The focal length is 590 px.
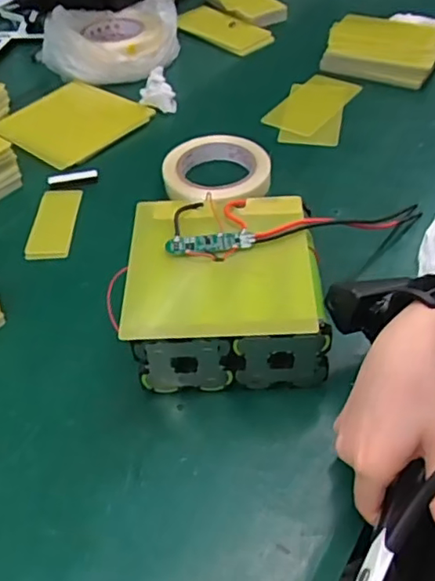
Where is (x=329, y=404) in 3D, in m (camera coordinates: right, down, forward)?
(0.084, 0.085, 0.432)

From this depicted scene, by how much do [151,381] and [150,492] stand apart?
0.266 feet

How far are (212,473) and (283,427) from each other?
0.202 feet

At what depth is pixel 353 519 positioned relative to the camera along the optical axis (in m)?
0.362

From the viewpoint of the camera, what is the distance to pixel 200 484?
0.391m

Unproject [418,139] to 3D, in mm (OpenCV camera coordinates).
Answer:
(224, -167, 653)

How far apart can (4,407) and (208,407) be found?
154 mm

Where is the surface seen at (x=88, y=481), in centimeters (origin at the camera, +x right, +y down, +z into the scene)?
(-8.8, 13.1, 40.0)

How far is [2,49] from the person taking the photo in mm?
844

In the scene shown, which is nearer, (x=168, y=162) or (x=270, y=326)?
(x=270, y=326)

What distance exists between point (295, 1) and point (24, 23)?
423 millimetres

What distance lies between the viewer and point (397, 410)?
0.331m

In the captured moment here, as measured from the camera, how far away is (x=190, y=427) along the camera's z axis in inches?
16.64

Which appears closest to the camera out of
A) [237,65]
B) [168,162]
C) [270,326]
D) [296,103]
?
[270,326]

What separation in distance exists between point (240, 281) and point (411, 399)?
15.1 centimetres

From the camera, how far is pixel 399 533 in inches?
12.64

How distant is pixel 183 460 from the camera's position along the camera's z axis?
405mm

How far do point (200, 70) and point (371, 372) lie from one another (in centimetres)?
56.9

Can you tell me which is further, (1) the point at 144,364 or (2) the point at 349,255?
(2) the point at 349,255

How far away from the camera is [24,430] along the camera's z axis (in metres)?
0.429

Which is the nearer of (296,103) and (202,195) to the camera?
(202,195)

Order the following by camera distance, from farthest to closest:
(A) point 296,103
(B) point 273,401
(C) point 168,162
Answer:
(A) point 296,103 > (C) point 168,162 > (B) point 273,401

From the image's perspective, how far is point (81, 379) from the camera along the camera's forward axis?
1.500 feet
